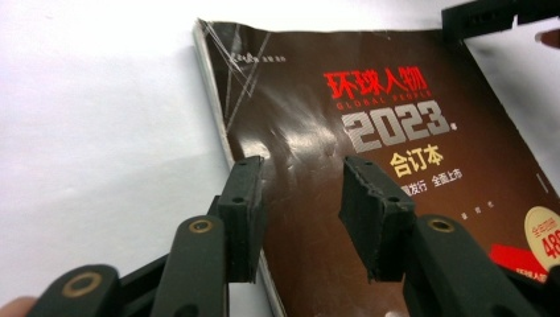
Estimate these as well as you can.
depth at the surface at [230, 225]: 7.0 cm
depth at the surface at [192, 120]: 13.1 cm
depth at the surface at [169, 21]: 14.4 cm
